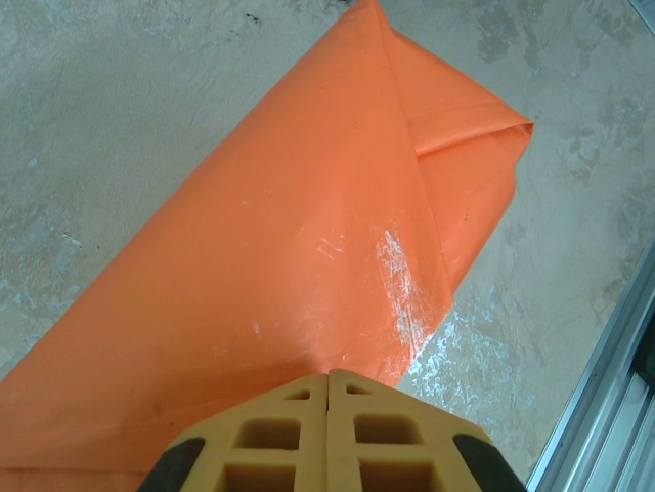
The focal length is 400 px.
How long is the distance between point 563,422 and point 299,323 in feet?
1.05

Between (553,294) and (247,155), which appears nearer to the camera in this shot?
(247,155)

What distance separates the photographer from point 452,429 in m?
0.06

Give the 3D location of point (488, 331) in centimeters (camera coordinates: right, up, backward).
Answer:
(12.5, -6.6, -30.0)

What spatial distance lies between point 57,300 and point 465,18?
36.5cm

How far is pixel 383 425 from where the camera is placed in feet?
0.23

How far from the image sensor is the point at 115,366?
7.9 cm

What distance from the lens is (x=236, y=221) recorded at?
92 millimetres

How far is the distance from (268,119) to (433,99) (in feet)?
0.16

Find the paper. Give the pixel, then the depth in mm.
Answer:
[307, 226], 97 mm

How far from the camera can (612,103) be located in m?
0.39

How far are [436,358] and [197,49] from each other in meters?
0.26

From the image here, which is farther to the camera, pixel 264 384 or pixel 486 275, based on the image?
pixel 486 275

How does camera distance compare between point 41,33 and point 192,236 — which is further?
point 41,33

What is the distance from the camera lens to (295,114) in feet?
0.34

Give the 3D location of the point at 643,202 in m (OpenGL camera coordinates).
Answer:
(0.312, 0.040, -0.385)

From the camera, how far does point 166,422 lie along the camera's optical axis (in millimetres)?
82

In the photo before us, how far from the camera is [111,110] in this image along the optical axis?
9.02 inches
